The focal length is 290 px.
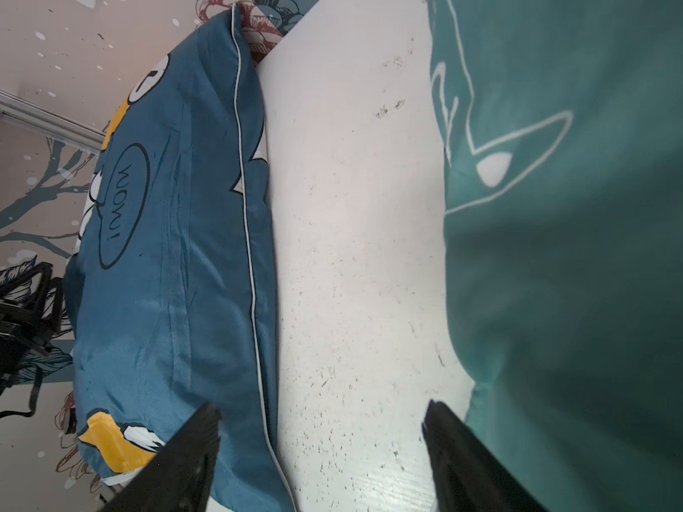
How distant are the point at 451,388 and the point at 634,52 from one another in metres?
0.20

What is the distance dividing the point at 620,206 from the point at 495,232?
0.123 feet

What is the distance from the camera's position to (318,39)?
16.14 inches

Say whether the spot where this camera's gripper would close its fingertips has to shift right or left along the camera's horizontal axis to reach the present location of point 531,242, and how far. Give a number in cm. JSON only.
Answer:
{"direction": "right", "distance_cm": 6.7}

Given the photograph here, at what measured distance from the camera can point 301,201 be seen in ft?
1.20

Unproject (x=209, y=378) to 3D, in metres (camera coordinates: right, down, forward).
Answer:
(-0.136, 0.117, 0.286)

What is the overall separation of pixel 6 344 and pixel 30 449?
415mm

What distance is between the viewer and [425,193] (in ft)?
0.87

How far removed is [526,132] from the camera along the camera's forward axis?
0.320 feet

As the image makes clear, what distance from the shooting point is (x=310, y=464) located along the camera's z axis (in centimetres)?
28.2

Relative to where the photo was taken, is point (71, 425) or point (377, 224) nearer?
point (377, 224)

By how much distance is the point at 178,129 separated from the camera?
370mm

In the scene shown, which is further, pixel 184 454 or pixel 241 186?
pixel 241 186

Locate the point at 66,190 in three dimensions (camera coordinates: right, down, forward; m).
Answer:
(-0.675, -0.149, 0.655)

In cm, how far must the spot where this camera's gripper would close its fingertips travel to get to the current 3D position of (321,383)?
21.1

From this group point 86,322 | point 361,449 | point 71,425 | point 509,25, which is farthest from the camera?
point 71,425

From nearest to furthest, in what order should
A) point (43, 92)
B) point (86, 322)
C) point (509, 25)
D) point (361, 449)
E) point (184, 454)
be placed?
point (184, 454) < point (509, 25) < point (361, 449) < point (86, 322) < point (43, 92)

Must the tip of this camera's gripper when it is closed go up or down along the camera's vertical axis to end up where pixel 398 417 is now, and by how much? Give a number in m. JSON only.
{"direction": "down", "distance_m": 0.074}

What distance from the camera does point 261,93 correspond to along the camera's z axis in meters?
0.45

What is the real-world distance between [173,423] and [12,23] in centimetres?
69.6

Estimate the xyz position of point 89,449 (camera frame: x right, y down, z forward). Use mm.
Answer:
(-328, 234, 351)

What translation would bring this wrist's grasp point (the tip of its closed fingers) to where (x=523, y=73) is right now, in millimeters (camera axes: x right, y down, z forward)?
(65, -105, 2)

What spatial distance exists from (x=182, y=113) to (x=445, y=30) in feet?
1.22

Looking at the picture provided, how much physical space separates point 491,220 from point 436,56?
83mm

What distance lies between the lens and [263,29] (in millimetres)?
507

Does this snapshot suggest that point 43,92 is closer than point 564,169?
No

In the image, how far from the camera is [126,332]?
0.30m
